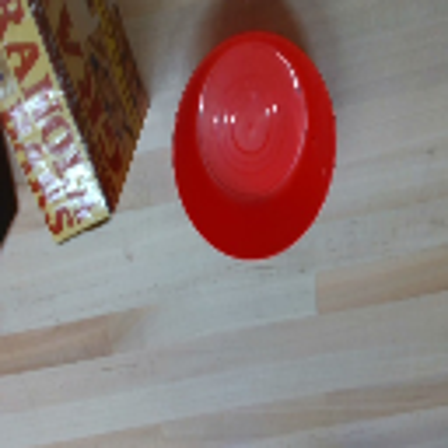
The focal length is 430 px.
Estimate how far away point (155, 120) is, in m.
0.334
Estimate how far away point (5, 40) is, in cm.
19.7
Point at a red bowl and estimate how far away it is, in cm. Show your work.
Position in the image: (236, 183)
Endpoints: (176, 145), (334, 145)
Size in pixels = 334 - 176 = 158 px
Real size ≈ 11.6 cm
Depth = focal length × real size / size in pixels = 430 × 11.6 / 158 = 31.6 cm
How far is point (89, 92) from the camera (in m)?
0.233
